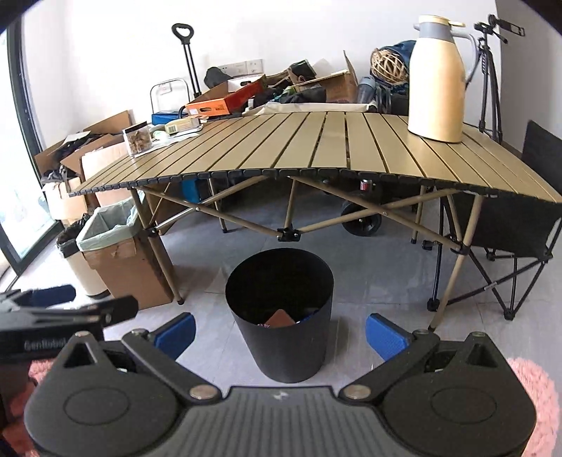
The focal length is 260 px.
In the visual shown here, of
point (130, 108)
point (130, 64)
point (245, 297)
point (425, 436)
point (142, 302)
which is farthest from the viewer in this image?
point (130, 108)

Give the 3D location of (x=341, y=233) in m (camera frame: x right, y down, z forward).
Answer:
(0.244, -0.080, 1.057)

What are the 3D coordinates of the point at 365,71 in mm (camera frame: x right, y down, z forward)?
(429, -933, 1056)

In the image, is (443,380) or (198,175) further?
(198,175)

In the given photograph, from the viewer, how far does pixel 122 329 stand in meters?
0.774

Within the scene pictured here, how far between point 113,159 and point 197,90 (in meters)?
0.536

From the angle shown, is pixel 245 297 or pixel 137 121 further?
pixel 137 121

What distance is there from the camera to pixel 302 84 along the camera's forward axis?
2.733ft

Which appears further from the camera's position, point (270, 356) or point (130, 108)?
point (130, 108)

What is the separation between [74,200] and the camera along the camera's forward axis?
1191mm

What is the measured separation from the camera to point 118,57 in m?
1.115

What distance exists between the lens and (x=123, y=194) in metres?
1.059

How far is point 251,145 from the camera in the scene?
1.688 feet

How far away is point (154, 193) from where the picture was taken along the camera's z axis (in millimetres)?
563

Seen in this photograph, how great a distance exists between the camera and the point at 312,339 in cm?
48.7

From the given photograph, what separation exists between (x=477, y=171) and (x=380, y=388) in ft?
1.548

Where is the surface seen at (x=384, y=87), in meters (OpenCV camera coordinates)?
(0.399, -0.651, 0.817)

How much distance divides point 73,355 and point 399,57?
4.476ft

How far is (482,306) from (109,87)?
240.9 centimetres

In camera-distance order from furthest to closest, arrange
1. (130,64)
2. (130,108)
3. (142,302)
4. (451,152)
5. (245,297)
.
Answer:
(130,108), (130,64), (142,302), (245,297), (451,152)

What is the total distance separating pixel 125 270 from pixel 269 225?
0.644 metres

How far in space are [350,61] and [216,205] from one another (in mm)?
999

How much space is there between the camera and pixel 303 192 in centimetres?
137.4
